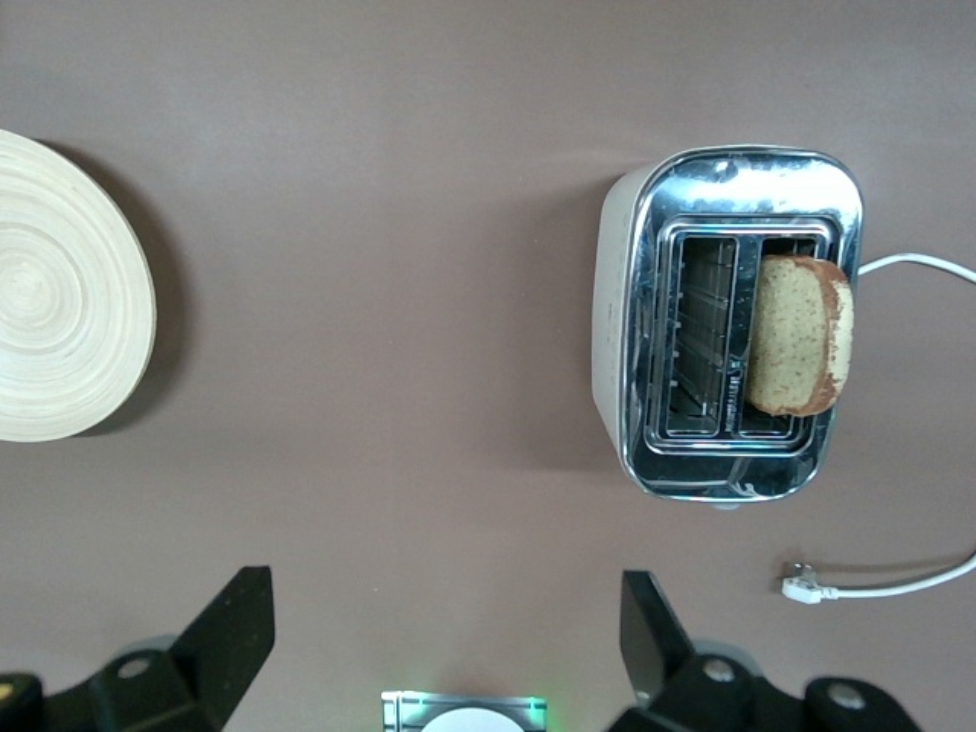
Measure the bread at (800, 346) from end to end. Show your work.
True size ≈ 9.9 cm
Edge pixels: (793, 413), (810, 258)
Apparent size = √((810 - 793)² + (413 - 258)²) = 156 px
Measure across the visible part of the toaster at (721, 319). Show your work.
True size ≈ 24.1 cm
Edge pixels: (705, 500), (738, 146)
Apparent size = √((738 - 705)² + (500 - 146)²) = 356 px
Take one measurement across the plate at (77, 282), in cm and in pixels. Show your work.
True size ≈ 26.1 cm
Edge pixels: (77, 168), (77, 432)
Apparent size = 432 - 168 = 264 px
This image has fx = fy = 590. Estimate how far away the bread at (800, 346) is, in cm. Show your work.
Distance from the camera = focal length · true size / apparent size = 590 · 9.9 / 156 = 37.4 cm
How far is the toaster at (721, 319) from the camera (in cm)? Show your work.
Distance from the camera = focal length · true size / apparent size = 590 · 24.1 / 356 = 39.9 cm
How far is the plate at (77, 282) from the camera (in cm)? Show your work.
Distance from the camera = focal length · true size / apparent size = 590 · 26.1 / 264 = 58.3 cm
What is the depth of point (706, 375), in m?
0.433
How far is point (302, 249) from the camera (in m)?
0.573
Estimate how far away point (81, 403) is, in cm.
59.5
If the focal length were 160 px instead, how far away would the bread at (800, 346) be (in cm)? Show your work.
Distance from the camera = focal length · true size / apparent size = 160 · 9.9 / 156 = 10.2 cm
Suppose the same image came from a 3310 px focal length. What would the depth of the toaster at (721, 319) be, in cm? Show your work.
Distance from the camera = focal length · true size / apparent size = 3310 · 24.1 / 356 = 224.1 cm
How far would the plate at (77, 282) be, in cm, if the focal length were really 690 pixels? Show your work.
Distance from the camera = focal length · true size / apparent size = 690 · 26.1 / 264 = 68.2 cm
